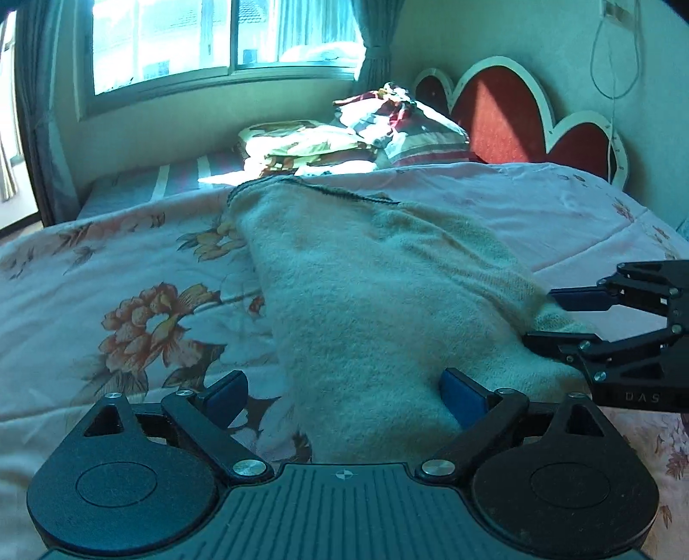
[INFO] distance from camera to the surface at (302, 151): 45.9 inches
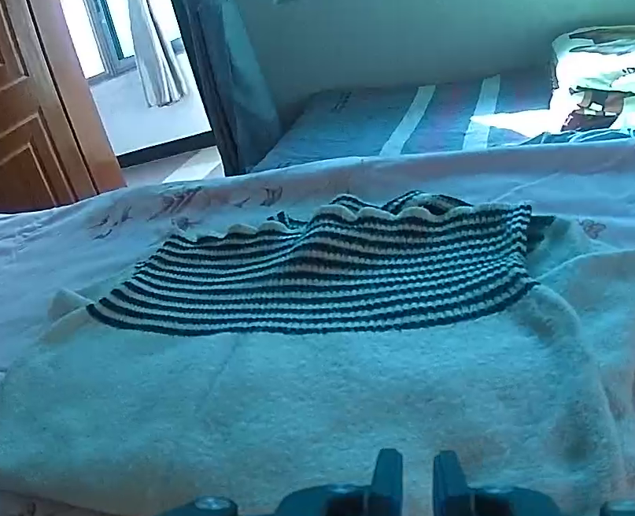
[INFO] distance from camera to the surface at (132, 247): 22.2 inches
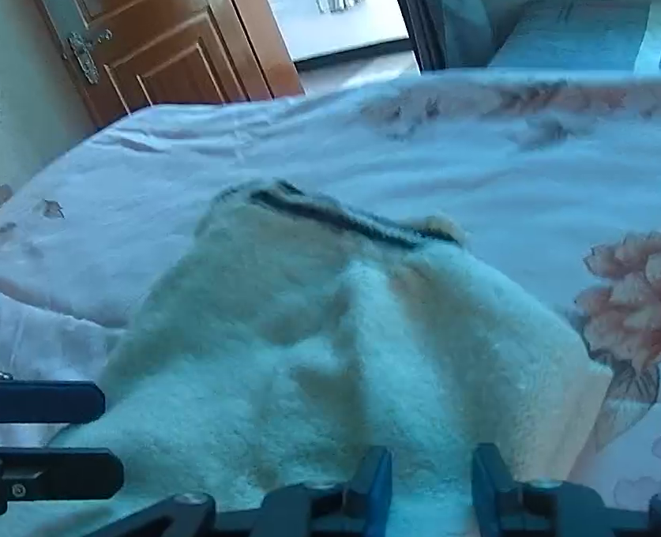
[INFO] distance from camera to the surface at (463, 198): 13.3 inches
